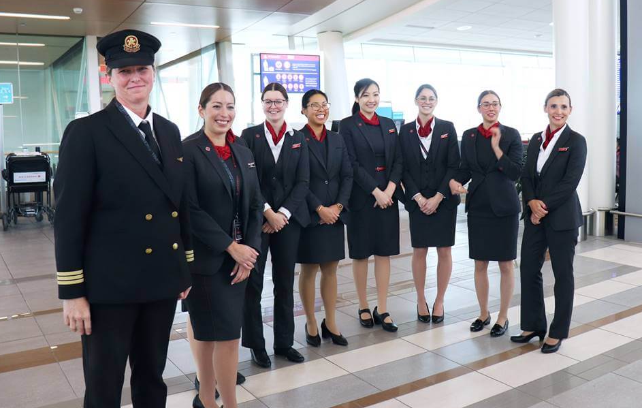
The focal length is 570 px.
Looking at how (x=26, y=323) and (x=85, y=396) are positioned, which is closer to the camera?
(x=85, y=396)

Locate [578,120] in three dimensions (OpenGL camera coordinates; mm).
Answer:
(2979, 961, -6624)

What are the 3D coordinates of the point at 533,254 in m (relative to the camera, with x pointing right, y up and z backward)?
(1.33, -0.32, -3.60)

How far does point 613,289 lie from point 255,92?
1070cm

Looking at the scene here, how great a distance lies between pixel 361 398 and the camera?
2.95 meters

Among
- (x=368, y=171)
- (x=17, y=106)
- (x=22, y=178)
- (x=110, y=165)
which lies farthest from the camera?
(x=17, y=106)

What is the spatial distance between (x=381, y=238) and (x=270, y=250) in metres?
0.86

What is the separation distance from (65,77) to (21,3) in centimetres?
359

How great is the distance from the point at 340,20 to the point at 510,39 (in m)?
5.59

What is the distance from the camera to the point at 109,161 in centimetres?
182

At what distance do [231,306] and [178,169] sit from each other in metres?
0.80

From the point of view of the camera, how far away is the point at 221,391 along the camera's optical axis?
8.37 ft

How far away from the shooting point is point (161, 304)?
6.56ft

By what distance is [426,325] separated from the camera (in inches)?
161

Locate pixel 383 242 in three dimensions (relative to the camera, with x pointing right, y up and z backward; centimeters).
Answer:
(43, -26, -397)

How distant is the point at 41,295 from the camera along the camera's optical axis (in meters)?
5.12

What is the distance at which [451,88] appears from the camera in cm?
1789

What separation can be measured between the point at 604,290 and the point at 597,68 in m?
3.34

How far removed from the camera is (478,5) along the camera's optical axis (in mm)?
10933

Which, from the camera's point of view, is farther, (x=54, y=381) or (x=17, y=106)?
(x=17, y=106)

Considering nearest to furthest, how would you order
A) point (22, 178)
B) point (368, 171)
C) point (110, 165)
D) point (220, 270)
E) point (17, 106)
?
1. point (110, 165)
2. point (220, 270)
3. point (368, 171)
4. point (22, 178)
5. point (17, 106)

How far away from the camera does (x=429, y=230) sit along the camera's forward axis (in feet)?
13.4

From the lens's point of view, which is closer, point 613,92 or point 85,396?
point 85,396
